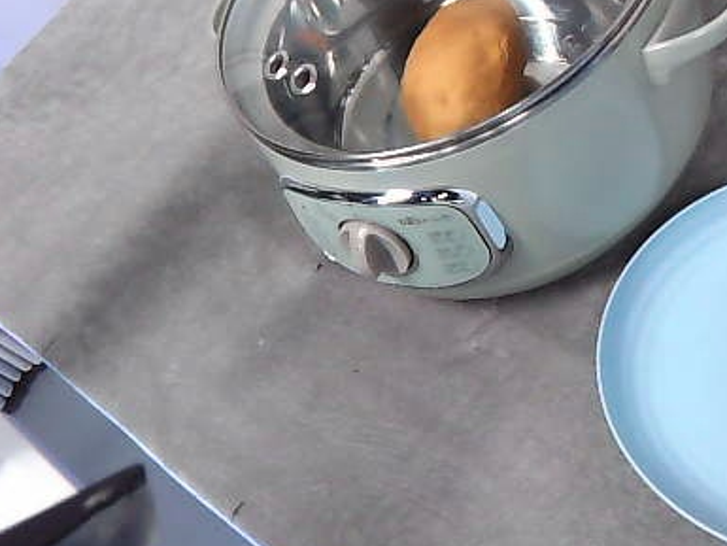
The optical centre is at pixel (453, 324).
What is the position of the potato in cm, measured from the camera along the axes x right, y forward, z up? (0.6, 43.9, 13.5)
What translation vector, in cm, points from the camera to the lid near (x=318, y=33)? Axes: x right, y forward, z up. (-7.8, 49.2, 16.8)
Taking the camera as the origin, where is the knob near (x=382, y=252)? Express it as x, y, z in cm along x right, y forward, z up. (-3.5, 41.4, 3.5)
